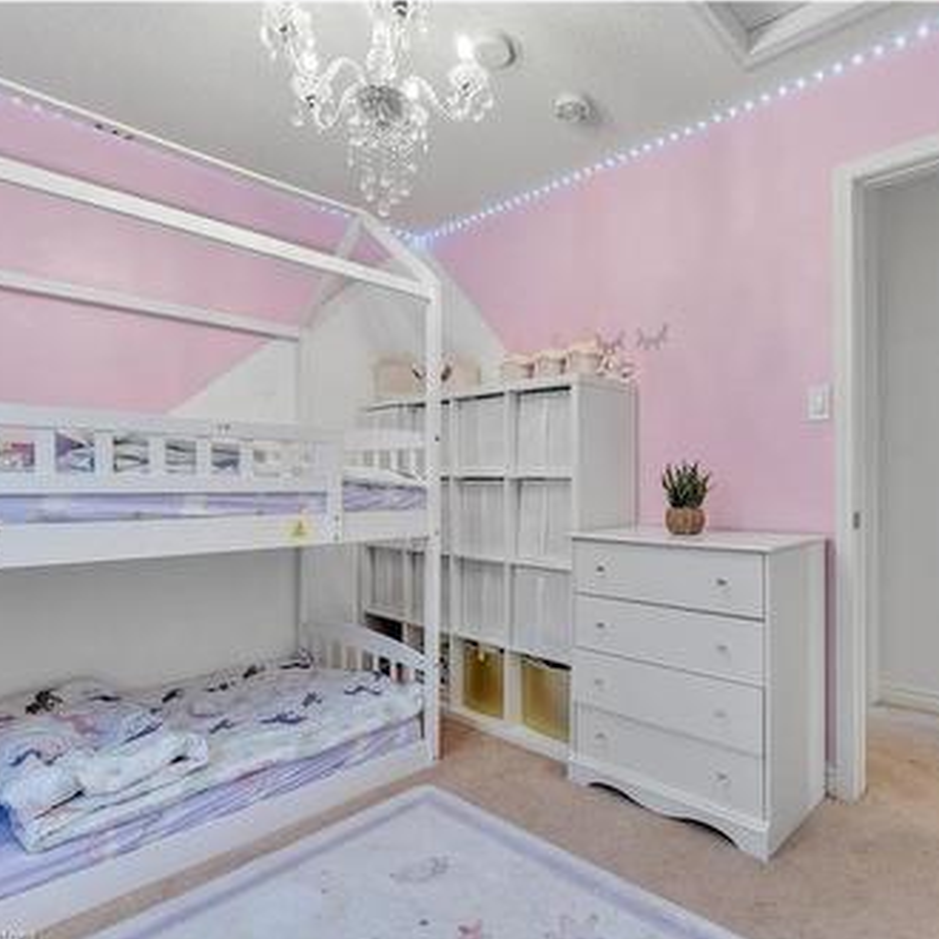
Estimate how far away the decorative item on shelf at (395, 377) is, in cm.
316.2
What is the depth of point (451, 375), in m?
3.01
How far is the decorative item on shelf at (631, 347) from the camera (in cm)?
263.0
